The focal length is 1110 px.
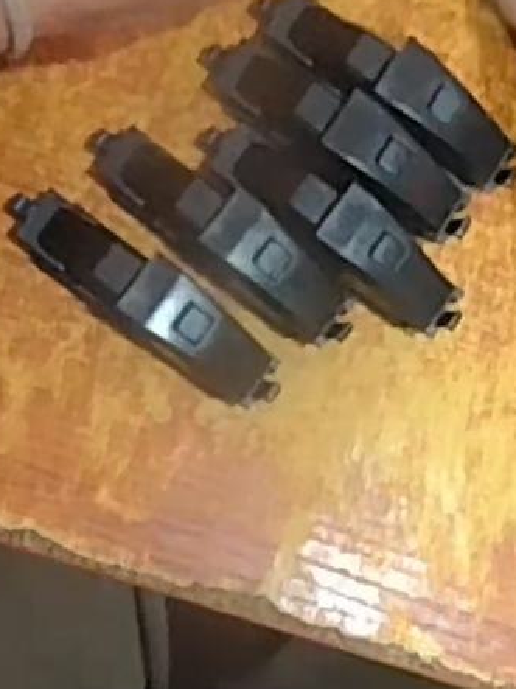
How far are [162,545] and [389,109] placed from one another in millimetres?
129

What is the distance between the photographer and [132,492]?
0.968ft

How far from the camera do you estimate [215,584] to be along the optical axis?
0.971ft

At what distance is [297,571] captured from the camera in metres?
0.299

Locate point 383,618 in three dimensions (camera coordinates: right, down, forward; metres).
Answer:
(0.035, 0.076, 0.301)

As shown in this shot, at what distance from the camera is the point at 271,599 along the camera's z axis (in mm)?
297

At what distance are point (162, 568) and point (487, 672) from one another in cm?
9.6

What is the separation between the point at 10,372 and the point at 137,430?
0.121ft

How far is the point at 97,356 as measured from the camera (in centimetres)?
29.8

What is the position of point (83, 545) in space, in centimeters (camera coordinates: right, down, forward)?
(-4.6, 5.3, 29.1)

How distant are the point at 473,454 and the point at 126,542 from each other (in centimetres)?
10.0

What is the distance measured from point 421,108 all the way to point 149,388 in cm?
10.3

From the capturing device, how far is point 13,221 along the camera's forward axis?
0.973 ft

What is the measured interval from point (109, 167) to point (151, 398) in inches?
2.46

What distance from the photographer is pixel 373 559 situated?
0.302 meters

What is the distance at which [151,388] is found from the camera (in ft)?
0.982

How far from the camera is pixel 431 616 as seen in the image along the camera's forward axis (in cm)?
30.4

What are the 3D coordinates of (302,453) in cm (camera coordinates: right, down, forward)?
(1.2, 3.0, 30.3)
